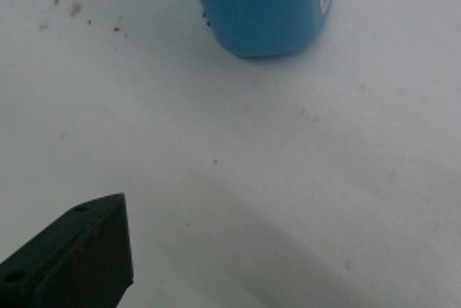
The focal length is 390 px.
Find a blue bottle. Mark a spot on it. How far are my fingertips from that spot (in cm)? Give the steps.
Where the fingertips would meet: pixel (293, 210), depth ≈ 11.2 cm
Blue bottle: pixel (267, 9), depth ≈ 11.6 cm
Forward = object depth − fingertip depth = 11.6 − 11.2 = 0.4 cm
Right of the fingertips ≈ -0.7 cm
Down from the fingertips ≈ -6.0 cm
Distance = √(forward² + right² + down²) = √(0.4² + (-0.7)² + (-6.0)²) = 6.1 cm
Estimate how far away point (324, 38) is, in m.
0.148
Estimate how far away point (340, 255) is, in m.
0.134
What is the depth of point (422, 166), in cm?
13.5
